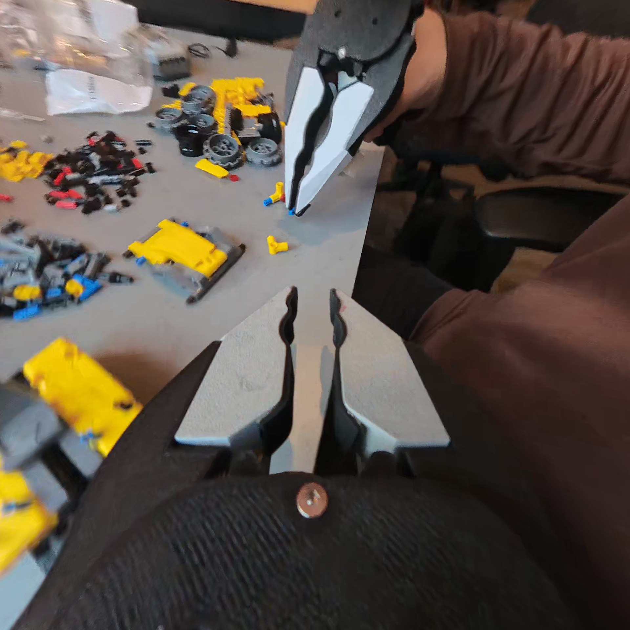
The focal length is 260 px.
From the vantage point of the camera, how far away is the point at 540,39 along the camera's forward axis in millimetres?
212

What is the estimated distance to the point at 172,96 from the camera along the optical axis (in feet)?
1.181

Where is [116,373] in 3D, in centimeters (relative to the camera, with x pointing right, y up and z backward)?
(-13.0, -3.8, -17.3)

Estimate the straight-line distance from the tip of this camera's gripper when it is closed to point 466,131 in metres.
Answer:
0.244

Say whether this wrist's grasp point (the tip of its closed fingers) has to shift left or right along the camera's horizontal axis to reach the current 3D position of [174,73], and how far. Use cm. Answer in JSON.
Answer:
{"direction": "left", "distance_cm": 20.2}

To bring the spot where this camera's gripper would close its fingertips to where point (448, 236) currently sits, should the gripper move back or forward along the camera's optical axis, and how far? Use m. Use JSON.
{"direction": "forward", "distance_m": 0.522}

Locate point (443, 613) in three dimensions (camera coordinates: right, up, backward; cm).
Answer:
(1.8, -4.3, -3.8)

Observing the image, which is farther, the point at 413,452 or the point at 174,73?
the point at 174,73

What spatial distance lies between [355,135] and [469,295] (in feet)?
0.726

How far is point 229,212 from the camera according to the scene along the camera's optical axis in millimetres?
256

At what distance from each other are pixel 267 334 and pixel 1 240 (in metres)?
0.266

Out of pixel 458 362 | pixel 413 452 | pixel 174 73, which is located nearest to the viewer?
pixel 413 452

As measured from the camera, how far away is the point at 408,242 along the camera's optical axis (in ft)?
2.488

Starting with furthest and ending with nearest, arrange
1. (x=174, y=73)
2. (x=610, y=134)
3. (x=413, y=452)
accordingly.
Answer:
(x=174, y=73)
(x=610, y=134)
(x=413, y=452)

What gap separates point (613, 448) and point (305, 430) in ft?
0.468

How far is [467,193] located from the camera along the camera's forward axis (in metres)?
1.342

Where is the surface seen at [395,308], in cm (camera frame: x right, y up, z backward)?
(9.6, 0.8, -31.7)

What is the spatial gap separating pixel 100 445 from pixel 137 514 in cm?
10.3

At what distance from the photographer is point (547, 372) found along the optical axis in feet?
0.477

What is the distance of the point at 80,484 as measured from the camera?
4.80 inches

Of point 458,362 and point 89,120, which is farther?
point 89,120

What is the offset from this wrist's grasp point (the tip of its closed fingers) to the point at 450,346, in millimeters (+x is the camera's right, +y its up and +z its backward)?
(110, -41, -61)

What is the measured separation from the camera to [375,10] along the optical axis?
172 mm

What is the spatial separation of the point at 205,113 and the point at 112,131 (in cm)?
10.3

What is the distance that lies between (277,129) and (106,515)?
0.354 m

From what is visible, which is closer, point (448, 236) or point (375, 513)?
point (375, 513)

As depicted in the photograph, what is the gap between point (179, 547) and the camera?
44 millimetres
